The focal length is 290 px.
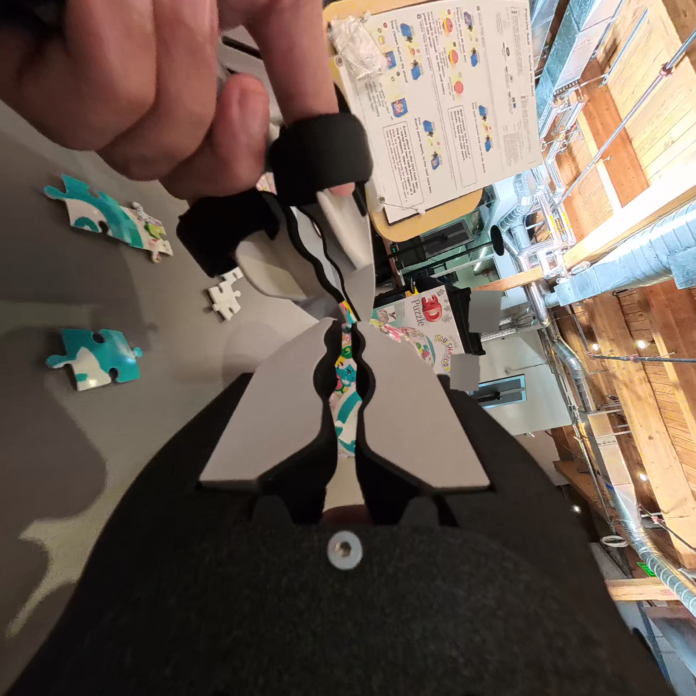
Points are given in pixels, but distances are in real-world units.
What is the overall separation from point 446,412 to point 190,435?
0.067m

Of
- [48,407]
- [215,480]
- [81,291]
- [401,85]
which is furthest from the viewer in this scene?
[401,85]

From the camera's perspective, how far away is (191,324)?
19.9cm

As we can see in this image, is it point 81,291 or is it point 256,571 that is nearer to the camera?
point 256,571

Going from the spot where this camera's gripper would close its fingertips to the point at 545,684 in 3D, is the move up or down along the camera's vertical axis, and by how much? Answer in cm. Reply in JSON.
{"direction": "down", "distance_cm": 5.3}

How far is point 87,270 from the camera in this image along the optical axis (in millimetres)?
146

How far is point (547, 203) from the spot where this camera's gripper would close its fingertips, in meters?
5.626

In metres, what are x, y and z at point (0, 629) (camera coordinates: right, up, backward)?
(-0.108, -0.088, -0.091)

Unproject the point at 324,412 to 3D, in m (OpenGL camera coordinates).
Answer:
(-0.006, -0.018, -0.080)

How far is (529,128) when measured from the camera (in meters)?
0.605

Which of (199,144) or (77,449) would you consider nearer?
(199,144)

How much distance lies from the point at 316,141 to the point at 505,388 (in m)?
1.912

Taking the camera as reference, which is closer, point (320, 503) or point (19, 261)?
point (19, 261)

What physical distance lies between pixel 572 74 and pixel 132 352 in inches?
195.86

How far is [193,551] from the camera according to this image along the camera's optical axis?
0.049 metres

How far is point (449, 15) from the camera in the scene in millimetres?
470

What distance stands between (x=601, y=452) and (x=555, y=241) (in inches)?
131.20

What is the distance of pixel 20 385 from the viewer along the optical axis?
0.111 m

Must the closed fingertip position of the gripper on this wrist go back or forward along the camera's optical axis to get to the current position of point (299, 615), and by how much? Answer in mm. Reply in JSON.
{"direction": "back", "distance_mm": 101}

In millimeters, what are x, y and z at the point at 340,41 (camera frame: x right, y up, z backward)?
(-10, 431, -410)

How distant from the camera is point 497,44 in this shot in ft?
1.713

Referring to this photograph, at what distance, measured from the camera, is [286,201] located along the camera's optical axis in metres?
0.118

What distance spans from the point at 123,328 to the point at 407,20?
0.612 metres

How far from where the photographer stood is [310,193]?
0.111 meters

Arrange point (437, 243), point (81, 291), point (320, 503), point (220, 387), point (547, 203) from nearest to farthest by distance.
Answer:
point (81, 291) < point (220, 387) < point (320, 503) < point (437, 243) < point (547, 203)

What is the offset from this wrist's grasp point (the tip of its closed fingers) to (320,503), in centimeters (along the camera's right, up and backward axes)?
(-2.4, -14.4, -10.9)

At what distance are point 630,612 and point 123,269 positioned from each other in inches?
311.80
